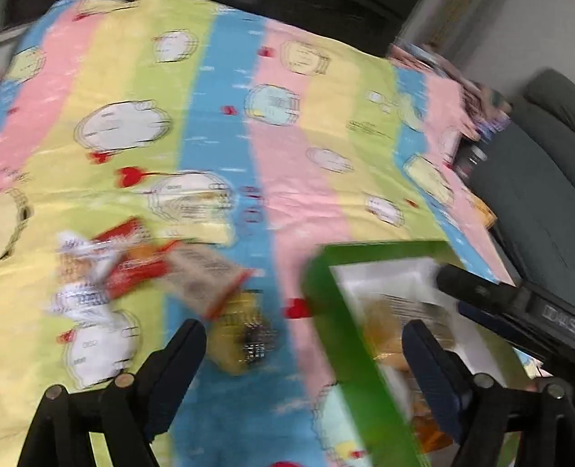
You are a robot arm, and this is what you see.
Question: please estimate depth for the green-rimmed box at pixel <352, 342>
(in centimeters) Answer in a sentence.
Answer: The green-rimmed box at pixel <352, 342> lies at roughly 20.0 cm from the camera.

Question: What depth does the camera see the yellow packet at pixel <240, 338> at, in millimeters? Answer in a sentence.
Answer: In camera coordinates, the yellow packet at pixel <240, 338> has a depth of 190 mm.

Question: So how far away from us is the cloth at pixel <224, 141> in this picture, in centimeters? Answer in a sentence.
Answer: Looking through the camera, the cloth at pixel <224, 141> is about 43.5 cm away.

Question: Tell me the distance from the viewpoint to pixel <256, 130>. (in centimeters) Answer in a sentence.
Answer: Seen from the camera, pixel <256, 130> lies at a depth of 49.2 cm.

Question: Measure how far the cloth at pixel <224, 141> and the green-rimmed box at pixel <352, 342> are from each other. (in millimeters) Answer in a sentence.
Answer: Measured in 3D, the distance from the cloth at pixel <224, 141> to the green-rimmed box at pixel <352, 342> is 366 mm.

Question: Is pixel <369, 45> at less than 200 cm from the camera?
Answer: yes

